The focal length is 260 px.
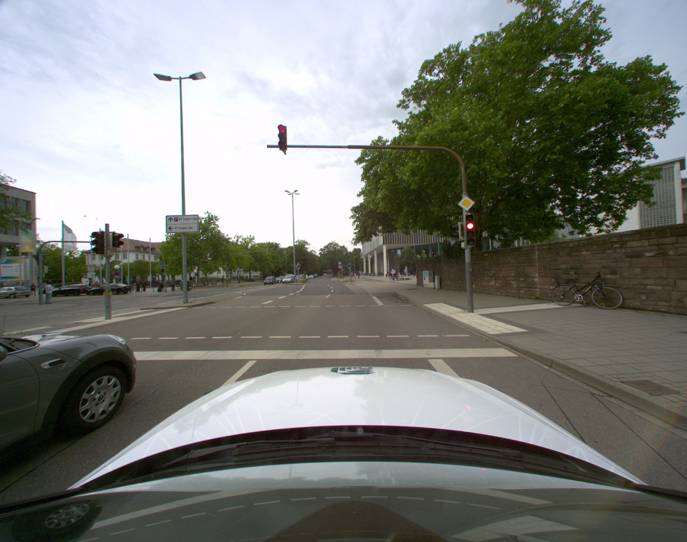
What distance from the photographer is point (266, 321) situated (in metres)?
8.26

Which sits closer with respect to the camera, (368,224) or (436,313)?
(436,313)

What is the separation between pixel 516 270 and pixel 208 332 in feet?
40.7

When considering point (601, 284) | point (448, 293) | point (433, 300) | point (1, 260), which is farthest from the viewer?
point (1, 260)

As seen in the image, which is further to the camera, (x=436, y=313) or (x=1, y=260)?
(x=1, y=260)

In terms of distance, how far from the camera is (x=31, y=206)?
49.7 m

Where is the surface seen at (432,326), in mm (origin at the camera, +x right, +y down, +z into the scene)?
(2276, 1535, 6935)

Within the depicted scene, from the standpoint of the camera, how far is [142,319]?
9051 millimetres

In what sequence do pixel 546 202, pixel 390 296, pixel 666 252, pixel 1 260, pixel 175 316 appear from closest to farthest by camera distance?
pixel 666 252 → pixel 175 316 → pixel 390 296 → pixel 546 202 → pixel 1 260

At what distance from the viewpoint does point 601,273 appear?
811 centimetres

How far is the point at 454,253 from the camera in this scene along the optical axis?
16.6 m

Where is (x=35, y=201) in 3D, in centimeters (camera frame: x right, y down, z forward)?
(-6131, -1322, 5040)

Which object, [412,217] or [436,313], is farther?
[412,217]

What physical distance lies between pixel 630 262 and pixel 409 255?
41101 millimetres

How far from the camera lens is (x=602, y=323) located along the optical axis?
20.0 ft

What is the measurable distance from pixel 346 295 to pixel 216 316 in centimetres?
969

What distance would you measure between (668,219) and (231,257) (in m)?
62.3

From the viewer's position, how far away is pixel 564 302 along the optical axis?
30.1 ft

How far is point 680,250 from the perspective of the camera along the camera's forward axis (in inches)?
251

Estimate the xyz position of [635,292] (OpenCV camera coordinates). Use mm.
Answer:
(8145, 639, 7302)

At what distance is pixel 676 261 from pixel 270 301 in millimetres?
15326

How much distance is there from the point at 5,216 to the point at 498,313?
3746cm

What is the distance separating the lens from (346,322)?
7.81 meters
